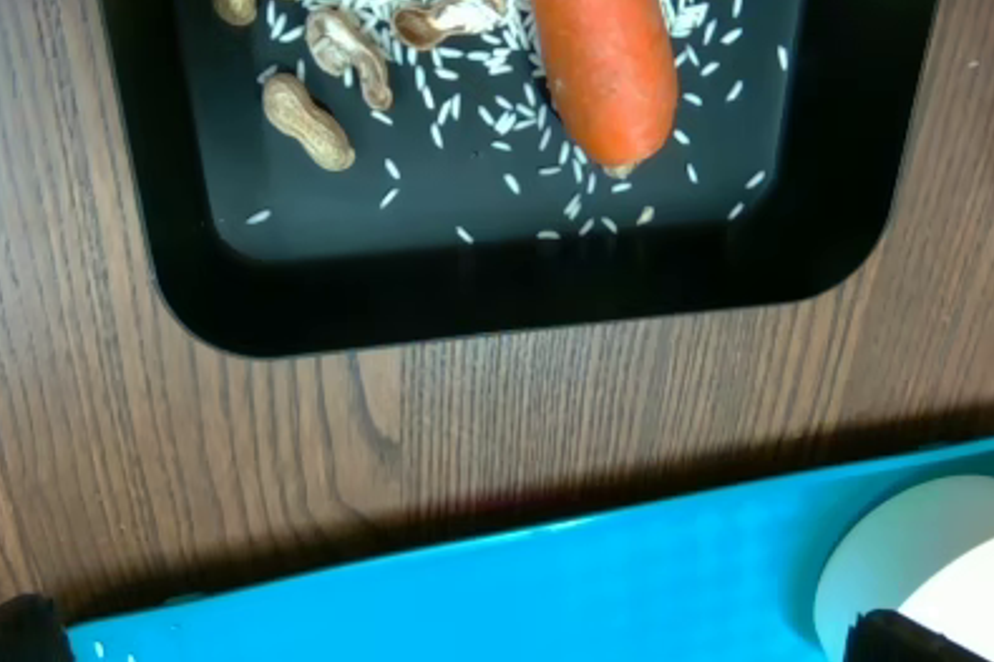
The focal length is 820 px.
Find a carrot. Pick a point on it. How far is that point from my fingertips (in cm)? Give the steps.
Where the fingertips would meet: at (450, 642), depth ≈ 9.5 cm
Carrot: at (597, 8), depth ≈ 18.7 cm
Forward = object depth - fingertip depth = 18.7 - 9.5 = 9.2 cm
Right of the fingertips ≈ 3.3 cm
Down from the fingertips ≈ -11.3 cm
Total distance = √(forward² + right² + down²) = √(9.2² + 3.3² + (-11.3)²) = 14.9 cm
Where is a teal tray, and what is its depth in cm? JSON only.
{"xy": [575, 660], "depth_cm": 32.3}
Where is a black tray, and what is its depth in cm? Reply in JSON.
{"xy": [351, 275], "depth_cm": 22.9}
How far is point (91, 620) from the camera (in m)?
0.269
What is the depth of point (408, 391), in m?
0.257
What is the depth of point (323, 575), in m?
0.272
